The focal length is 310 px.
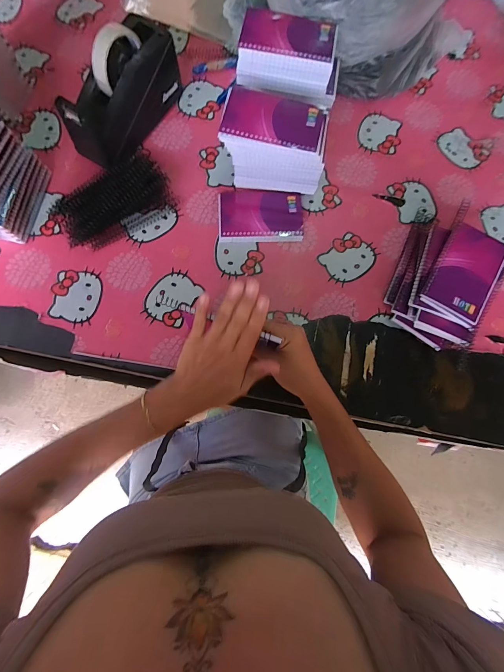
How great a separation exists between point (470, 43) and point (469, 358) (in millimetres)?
622

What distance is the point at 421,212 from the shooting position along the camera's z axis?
0.503 meters

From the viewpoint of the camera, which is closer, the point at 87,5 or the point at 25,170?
the point at 25,170

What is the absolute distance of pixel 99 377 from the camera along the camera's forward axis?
1.478 feet

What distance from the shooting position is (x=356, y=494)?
0.380m

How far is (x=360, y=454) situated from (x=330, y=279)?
0.838ft

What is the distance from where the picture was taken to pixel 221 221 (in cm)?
49.2

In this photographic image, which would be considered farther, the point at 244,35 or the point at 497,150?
the point at 497,150

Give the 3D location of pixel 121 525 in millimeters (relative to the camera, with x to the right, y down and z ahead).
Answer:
(-107, 155, 249)

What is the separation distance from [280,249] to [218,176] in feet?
0.542

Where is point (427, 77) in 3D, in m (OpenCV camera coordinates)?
(0.327, -0.480, 0.574)

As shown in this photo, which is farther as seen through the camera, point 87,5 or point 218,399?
point 87,5

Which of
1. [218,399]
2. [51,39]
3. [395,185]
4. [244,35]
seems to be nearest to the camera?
[218,399]

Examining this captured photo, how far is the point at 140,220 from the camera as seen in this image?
1.612 ft

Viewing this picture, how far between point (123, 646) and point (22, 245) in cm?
52.2

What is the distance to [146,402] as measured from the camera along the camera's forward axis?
36.9 centimetres

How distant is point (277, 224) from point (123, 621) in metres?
0.483

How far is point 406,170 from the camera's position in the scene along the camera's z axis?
52.6cm

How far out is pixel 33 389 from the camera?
1292 mm

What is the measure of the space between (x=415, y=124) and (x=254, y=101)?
32.2cm

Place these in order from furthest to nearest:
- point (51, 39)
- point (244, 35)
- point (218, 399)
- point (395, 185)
point (51, 39), point (395, 185), point (244, 35), point (218, 399)

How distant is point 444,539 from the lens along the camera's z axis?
123.0cm

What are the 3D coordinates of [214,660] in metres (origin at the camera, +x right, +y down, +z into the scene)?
(-0.021, 0.180, 0.168)
